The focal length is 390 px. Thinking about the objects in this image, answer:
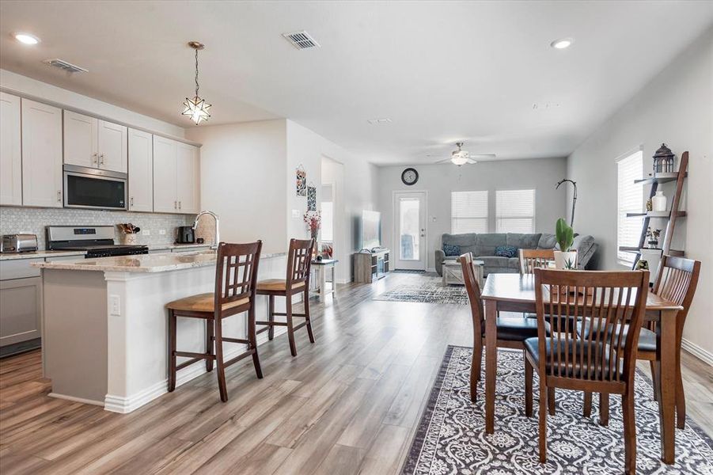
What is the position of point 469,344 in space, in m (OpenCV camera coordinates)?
(1.11, 1.05, 3.85)

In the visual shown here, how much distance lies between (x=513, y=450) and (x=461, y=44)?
3.08 m

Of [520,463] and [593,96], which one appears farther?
[593,96]

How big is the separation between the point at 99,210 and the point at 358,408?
172 inches

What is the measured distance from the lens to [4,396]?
8.89 feet

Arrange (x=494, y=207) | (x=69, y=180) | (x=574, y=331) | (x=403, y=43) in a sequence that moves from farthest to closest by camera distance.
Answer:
(x=494, y=207)
(x=69, y=180)
(x=403, y=43)
(x=574, y=331)

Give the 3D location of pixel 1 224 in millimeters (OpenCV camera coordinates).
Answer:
(-3630, -133, 4023)

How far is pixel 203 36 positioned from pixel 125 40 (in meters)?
0.69

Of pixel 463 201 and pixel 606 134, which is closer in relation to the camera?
pixel 606 134

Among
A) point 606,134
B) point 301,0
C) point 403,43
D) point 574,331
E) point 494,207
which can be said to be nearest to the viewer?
point 574,331

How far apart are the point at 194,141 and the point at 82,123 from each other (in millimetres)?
1846

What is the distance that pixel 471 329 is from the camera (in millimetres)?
4426

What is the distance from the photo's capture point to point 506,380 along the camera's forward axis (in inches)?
116

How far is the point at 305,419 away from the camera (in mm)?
2371

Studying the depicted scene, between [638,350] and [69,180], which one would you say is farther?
[69,180]

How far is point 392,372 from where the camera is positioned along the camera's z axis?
315 centimetres

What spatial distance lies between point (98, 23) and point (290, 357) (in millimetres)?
3101

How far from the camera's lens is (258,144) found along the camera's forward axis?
584cm

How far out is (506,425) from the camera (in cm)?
228

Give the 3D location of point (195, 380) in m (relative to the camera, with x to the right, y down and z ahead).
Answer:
(-1.22, 1.08, 2.99)

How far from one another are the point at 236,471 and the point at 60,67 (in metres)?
4.18

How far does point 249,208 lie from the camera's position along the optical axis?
5879 millimetres

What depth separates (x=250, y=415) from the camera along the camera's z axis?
2.43m
